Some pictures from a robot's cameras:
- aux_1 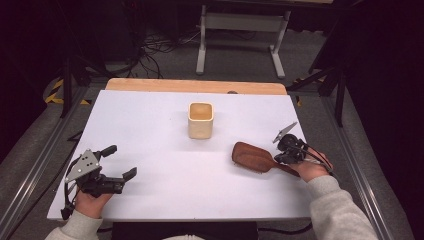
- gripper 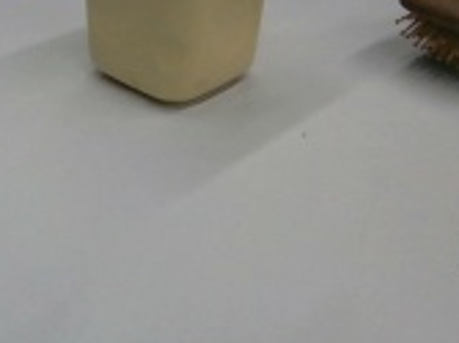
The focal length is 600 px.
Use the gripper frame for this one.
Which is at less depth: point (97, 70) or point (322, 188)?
Point (322, 188).
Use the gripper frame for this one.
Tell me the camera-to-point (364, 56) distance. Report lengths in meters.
0.421 m.
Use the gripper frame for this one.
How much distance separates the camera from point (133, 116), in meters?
0.328 m.
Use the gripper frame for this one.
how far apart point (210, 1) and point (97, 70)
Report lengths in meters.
0.100 m.
